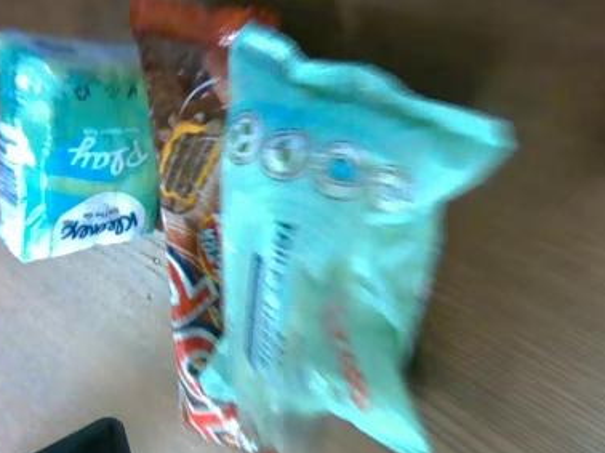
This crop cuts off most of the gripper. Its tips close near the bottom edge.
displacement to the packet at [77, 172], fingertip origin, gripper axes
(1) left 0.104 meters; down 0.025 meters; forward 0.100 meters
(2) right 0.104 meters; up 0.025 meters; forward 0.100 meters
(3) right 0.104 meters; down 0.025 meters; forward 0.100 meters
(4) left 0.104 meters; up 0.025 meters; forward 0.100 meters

(4)

